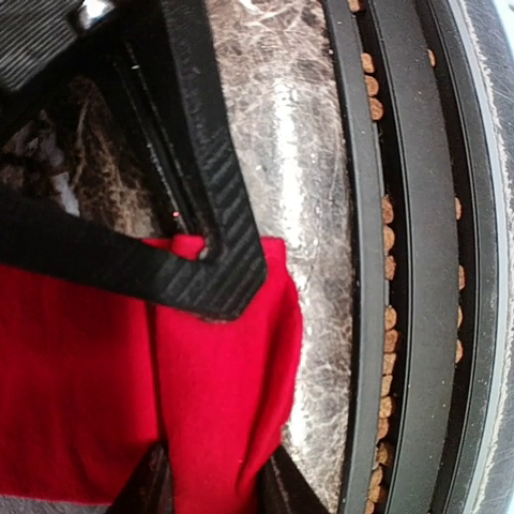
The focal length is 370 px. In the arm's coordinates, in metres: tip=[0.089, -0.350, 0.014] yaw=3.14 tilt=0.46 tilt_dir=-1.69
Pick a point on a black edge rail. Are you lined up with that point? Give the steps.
Black edge rail: at (345, 40)
Spot straight below the gripper: (214, 449)
Gap right in the image ≈ 0.046 m
Gap up in the image ≈ 0.122 m
Image right, in the arm's axes = (cos(yaw), sin(yaw)) = (cos(3.14), sin(3.14)) = (-1.000, 0.002)
Image up, in the arm's axes = (-sin(yaw), cos(yaw)) = (-0.002, -1.000)
Move = gap right * image right + gap up * image up = 0.046 * (-1.000, 0.002) + 0.122 * (-0.002, -1.000) = (-0.046, -0.122) m
New position = tip + move = (0.089, -0.350) + (-0.046, -0.122) = (0.043, -0.472) m
Length of the move = sqrt((-0.046)^2 + (-0.122)^2) = 0.130 m
Lined up (within 0.02 m)? 0.130 >= 0.02, so no
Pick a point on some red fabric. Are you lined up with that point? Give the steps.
Red fabric: at (18, 388)
Spot straight below the gripper: (214, 449)
Gap right in the image ≈ -0.054 m
Gap up in the image ≈ 0.017 m
Image right, in the arm's axes = (cos(yaw), sin(yaw)) = (cos(3.14), sin(3.14)) = (-1.000, 0.002)
Image up, in the arm's axes = (-sin(yaw), cos(yaw)) = (-0.002, -1.000)
Move = gap right * image right + gap up * image up = -0.054 * (-1.000, 0.002) + 0.017 * (-0.002, -1.000) = (0.054, -0.017) m
New position = tip + move = (0.089, -0.350) + (0.054, -0.017) = (0.143, -0.367) m
Length of the move = sqrt(0.054^2 + (-0.017)^2) = 0.057 m
Lined up (within 0.02 m)? 0.057 >= 0.02, so no
